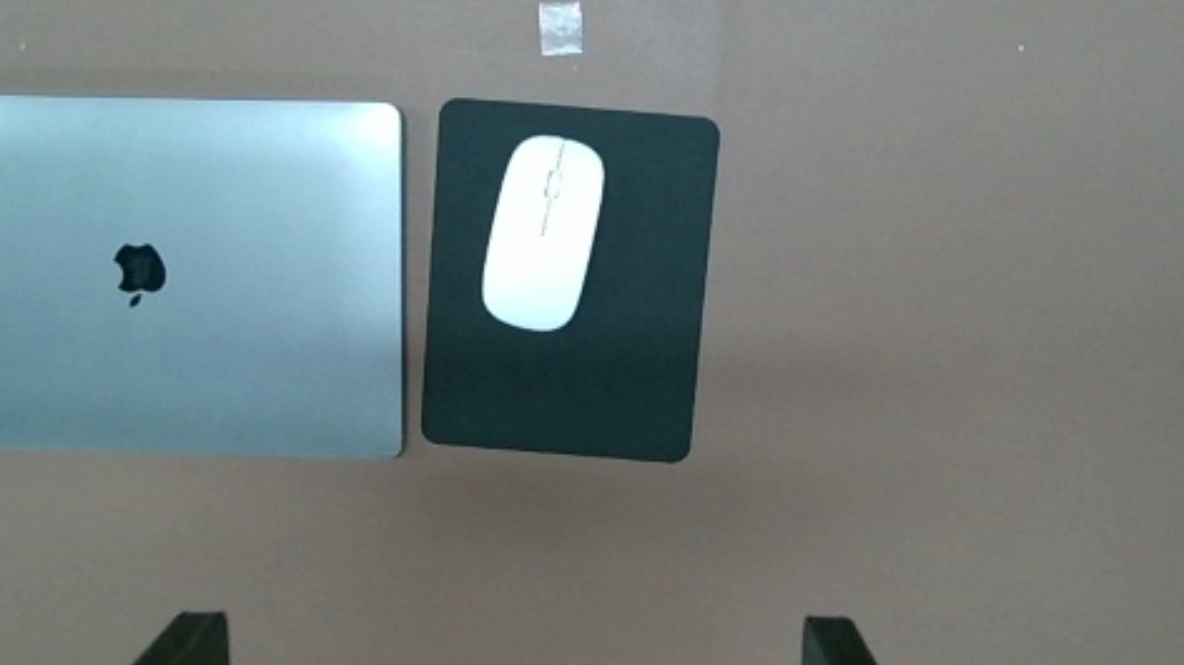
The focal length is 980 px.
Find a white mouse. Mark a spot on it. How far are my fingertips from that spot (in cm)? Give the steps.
Where the fingertips would meet: at (518, 639), depth ≈ 16.4 cm
White mouse: at (548, 217), depth ≈ 57.1 cm
Forward = object depth − fingertip depth = 57.1 − 16.4 = 40.7 cm
Right of the fingertips ≈ -0.8 cm
Down from the fingertips ≈ -9.4 cm
Total distance = √(forward² + right² + down²) = √(40.7² + (-0.8)² + (-9.4)²) = 41.8 cm
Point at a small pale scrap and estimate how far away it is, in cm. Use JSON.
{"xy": [558, 16], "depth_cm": 55.6}
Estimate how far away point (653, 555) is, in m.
0.60
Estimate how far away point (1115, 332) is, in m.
0.58
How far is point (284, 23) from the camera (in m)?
0.56
